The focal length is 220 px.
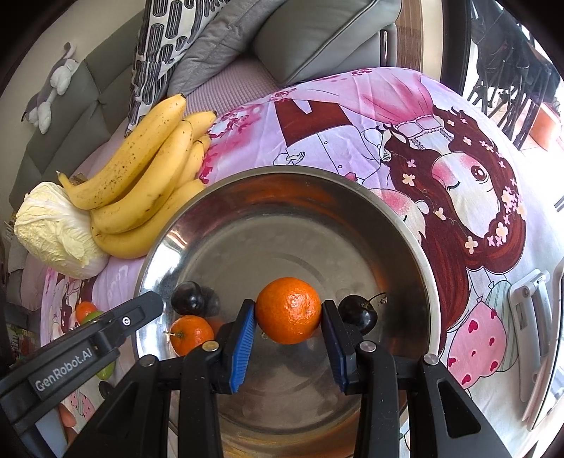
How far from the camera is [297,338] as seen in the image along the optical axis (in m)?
0.107

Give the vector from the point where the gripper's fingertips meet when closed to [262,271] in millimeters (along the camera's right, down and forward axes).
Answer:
(-20, -18, 43)

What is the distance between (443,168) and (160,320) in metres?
0.298

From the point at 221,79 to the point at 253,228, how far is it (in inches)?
15.92

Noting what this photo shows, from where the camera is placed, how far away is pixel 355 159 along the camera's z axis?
0.185m

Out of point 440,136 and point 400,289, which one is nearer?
point 400,289

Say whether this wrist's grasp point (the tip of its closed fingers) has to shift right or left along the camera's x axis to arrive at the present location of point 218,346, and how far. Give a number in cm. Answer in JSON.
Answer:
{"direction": "left", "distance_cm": 2.8}

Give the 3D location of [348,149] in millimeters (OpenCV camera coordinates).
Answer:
(62, -98, 194)

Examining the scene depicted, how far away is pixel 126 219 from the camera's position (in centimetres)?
18.0

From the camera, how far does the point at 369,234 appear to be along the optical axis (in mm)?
142

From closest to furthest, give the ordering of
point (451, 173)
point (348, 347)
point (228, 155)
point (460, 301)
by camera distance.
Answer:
point (348, 347) < point (460, 301) < point (451, 173) < point (228, 155)

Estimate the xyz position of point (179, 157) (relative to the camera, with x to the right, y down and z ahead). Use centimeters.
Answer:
(-10.8, -9.3, 18.7)

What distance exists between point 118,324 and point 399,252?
171mm

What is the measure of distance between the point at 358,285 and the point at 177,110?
0.750ft

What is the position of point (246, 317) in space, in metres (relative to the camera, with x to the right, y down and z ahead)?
(-0.019, 0.033, 0.099)

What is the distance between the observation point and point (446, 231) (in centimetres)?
13.6

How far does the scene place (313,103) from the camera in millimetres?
240

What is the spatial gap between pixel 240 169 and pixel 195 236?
91mm

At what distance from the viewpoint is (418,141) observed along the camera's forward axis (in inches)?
6.74

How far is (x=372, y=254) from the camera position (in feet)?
0.473

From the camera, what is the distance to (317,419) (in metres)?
0.118

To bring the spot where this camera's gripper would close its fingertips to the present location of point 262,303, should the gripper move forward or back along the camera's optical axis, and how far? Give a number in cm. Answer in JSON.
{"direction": "back", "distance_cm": 1.8}

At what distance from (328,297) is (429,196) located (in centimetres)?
11.9

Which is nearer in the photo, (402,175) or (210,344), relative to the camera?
(210,344)

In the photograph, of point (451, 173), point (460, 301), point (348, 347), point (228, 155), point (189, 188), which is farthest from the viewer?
point (228, 155)

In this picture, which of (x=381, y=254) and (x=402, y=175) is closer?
(x=381, y=254)

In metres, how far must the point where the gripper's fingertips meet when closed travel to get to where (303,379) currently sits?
0.058
